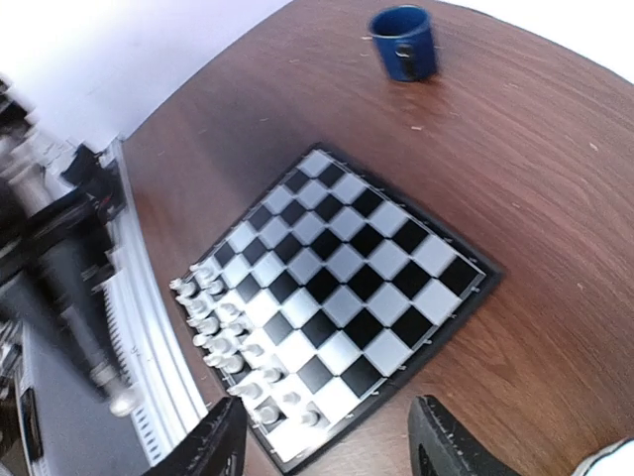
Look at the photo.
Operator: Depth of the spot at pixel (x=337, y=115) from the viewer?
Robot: 18.1 inches
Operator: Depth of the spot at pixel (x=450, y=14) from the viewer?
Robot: 18.9 inches
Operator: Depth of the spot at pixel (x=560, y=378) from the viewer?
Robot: 8.9 inches
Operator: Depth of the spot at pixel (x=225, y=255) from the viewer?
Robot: 15.9 inches
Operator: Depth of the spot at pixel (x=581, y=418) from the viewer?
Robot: 8.0 inches
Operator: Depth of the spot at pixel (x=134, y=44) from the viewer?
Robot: 24.7 inches
